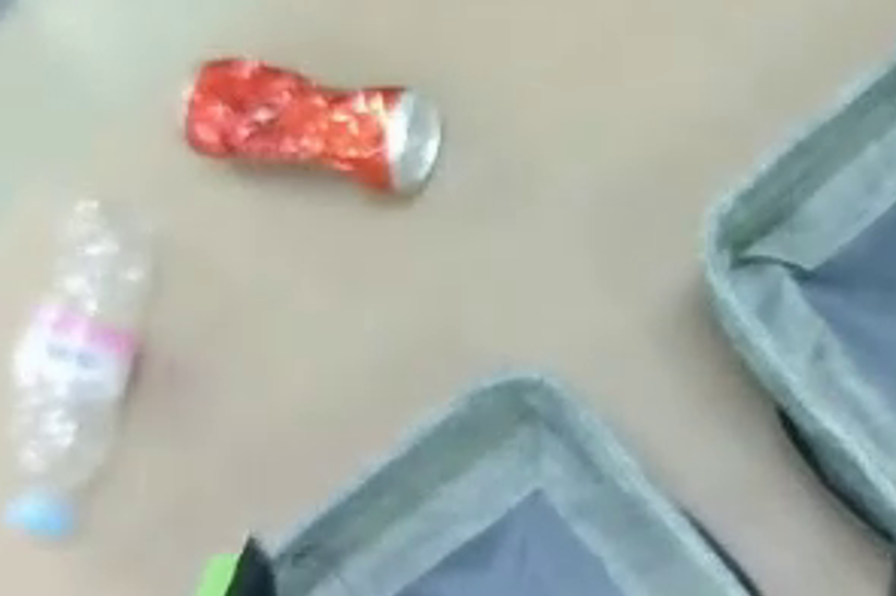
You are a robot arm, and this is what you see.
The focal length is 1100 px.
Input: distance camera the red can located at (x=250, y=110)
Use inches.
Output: 20.9
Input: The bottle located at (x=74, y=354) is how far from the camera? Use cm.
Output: 50.7
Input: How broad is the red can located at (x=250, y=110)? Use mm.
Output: 40
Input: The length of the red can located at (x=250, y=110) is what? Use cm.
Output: 13.1
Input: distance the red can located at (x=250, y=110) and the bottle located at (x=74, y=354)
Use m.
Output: 0.147
